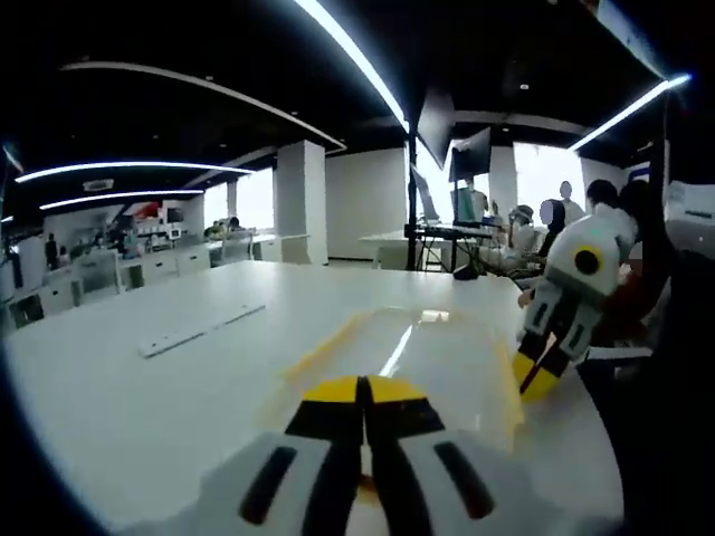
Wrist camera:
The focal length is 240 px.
- camera range to the spot at (304, 126): 12.1 feet
- depth reading for the spot at (411, 161): 3.0 feet
- the spot at (420, 280) to the spot at (518, 142) straight line: 15.6 feet
- farther item, the spot at (354, 243) vs the spot at (420, 280): The spot at (354, 243)
